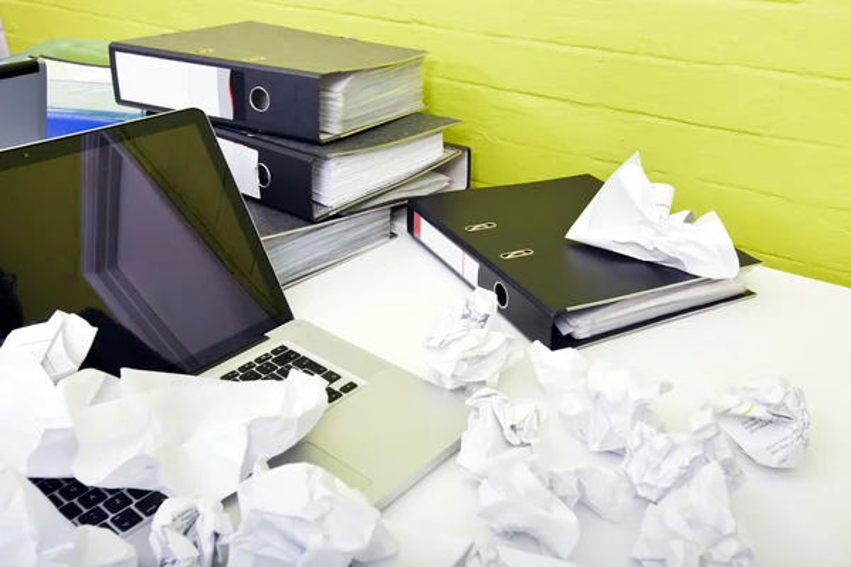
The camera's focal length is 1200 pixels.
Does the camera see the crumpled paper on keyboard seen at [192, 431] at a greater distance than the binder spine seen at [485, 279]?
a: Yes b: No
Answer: b: No
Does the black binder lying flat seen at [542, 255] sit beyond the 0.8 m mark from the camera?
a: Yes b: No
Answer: a: Yes
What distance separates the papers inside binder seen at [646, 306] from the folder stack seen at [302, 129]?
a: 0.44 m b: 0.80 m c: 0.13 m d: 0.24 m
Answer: a: 0.44 m
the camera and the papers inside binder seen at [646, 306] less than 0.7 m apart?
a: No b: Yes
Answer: a: No
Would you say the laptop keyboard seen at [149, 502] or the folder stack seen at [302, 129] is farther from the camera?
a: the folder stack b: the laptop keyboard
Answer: a: the folder stack
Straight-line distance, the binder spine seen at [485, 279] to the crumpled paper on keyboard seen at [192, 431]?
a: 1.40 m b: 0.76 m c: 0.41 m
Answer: c: 0.41 m
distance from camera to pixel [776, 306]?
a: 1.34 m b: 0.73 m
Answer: a: 1.34 m
